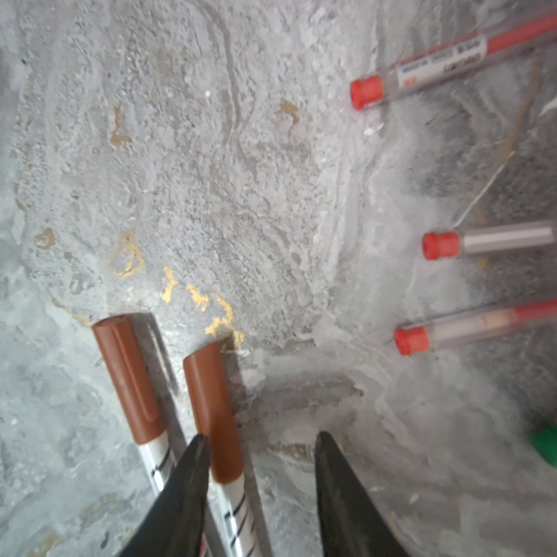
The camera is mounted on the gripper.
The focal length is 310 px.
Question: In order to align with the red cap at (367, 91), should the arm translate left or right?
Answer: That's right.

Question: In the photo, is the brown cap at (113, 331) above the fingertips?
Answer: Yes.

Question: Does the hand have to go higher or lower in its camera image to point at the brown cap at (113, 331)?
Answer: Should be up.

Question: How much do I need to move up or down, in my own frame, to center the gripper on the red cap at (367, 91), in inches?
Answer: The red cap at (367, 91) is 3.6 inches up.

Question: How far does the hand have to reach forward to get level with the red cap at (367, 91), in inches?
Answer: Approximately 1.9 inches.

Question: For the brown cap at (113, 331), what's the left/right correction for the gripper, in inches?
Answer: That's 2.0 inches to the left.

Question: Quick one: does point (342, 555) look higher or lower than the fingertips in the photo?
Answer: Point (342, 555) is lower in the photo.

